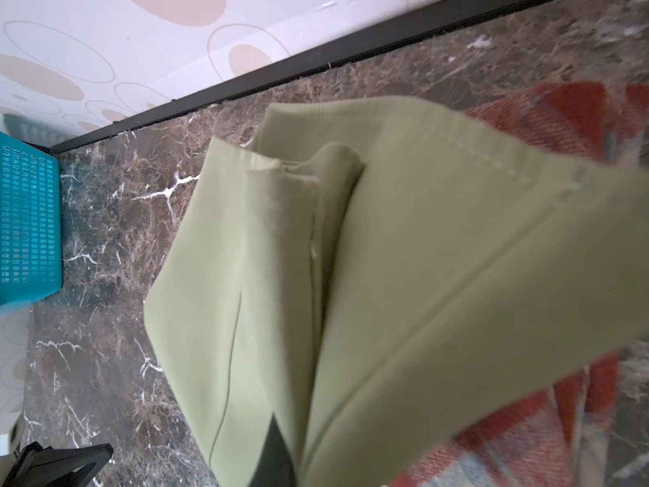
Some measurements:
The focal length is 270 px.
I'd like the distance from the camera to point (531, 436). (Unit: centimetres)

13.0 cm

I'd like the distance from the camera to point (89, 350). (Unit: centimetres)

45.7 cm

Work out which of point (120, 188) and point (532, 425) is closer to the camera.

point (532, 425)

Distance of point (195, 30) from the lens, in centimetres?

26.3 cm

